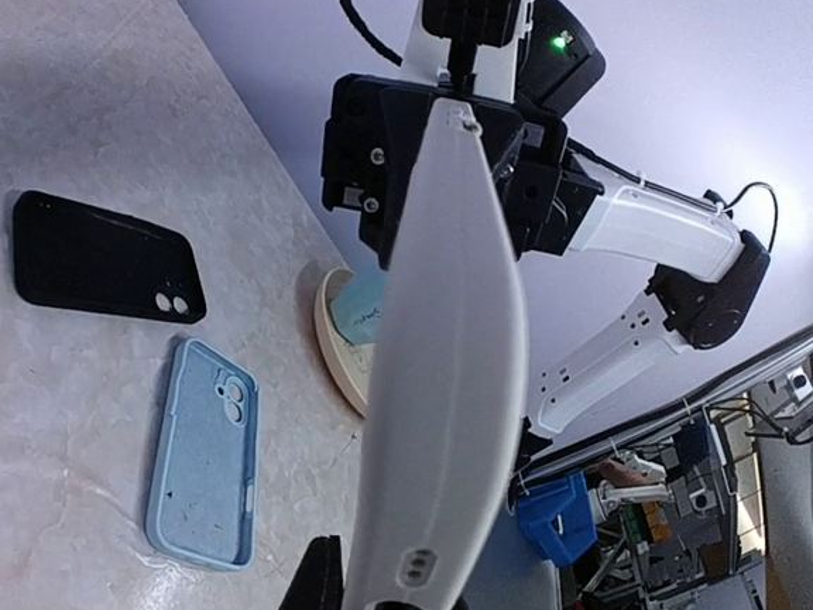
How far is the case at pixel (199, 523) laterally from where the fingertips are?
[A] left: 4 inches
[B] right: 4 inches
A
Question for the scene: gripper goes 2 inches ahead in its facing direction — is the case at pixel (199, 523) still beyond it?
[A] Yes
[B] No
A
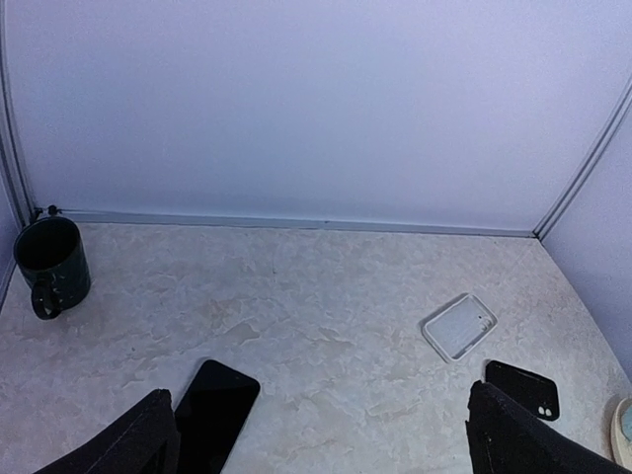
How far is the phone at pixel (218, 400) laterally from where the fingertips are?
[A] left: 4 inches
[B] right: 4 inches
A
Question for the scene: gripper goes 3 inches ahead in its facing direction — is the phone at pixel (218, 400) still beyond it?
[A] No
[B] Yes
B
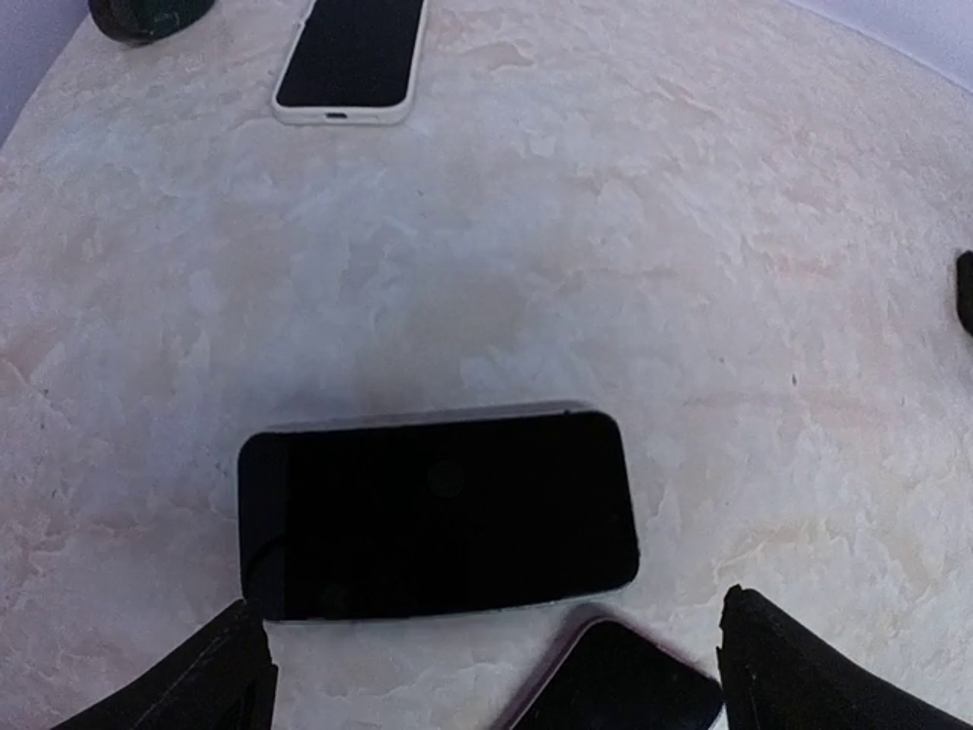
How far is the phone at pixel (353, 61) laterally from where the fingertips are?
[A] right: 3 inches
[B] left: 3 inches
B
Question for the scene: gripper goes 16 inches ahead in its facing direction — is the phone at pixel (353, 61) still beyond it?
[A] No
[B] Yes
A
